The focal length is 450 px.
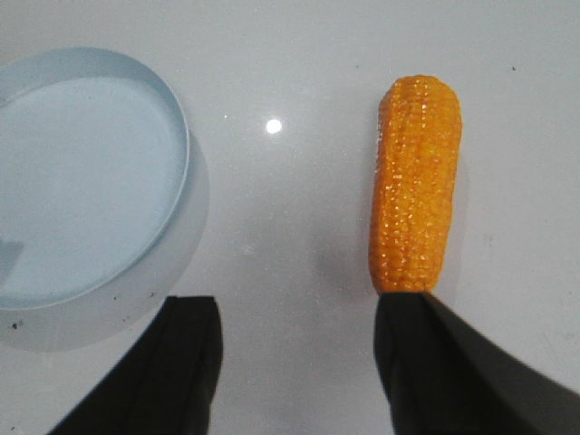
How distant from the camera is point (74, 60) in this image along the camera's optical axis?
0.34 meters

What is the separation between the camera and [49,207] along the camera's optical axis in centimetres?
30.0

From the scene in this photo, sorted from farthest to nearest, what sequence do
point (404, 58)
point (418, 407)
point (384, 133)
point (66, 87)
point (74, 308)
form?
point (66, 87), point (404, 58), point (74, 308), point (384, 133), point (418, 407)

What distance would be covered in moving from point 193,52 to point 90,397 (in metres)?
0.30

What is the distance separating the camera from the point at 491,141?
0.28 meters

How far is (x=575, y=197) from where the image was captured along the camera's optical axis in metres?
0.26

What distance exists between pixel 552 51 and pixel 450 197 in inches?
5.56

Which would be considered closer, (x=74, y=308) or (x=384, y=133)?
(x=384, y=133)

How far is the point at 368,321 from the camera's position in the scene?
0.25m

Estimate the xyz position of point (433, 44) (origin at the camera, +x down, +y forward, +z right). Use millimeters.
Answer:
(-110, 305, 100)

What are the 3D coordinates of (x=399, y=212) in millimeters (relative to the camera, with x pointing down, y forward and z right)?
(3, 225, 56)

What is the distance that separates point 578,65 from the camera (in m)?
0.28

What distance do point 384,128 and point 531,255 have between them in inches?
4.21

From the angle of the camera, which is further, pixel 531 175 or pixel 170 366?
pixel 531 175

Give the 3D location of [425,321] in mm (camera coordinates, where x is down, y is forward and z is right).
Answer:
(25, 98, 30)

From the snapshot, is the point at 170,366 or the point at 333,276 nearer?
the point at 170,366

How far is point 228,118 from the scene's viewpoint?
12.09 inches

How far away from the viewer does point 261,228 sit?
275 millimetres

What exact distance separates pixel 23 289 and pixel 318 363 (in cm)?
18.9

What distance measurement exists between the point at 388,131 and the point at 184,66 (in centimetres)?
16.7

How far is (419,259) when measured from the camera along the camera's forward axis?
0.717ft

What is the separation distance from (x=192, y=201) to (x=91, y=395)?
0.22 m

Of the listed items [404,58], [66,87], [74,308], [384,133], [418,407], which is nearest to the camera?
[418,407]
